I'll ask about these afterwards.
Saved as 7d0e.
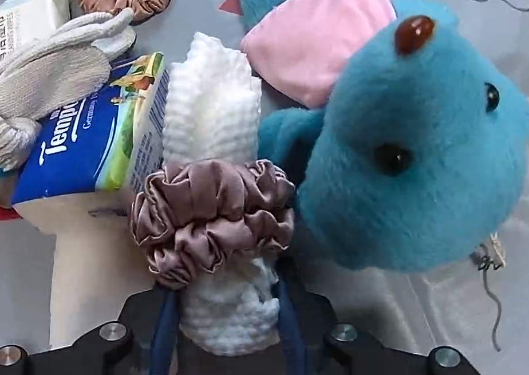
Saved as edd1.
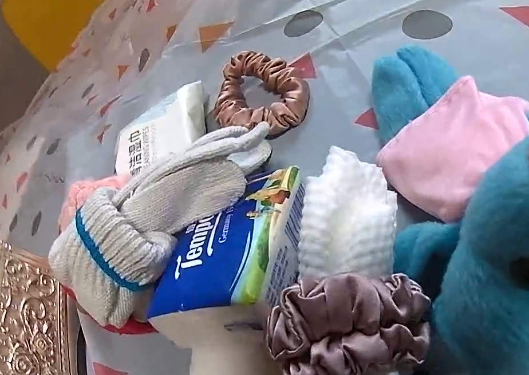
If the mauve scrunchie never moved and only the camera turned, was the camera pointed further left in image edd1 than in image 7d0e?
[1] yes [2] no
[1] yes
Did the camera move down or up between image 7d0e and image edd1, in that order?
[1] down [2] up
[2] up
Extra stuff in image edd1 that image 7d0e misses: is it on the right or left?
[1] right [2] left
[2] left
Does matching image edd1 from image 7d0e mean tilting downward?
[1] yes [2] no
[2] no
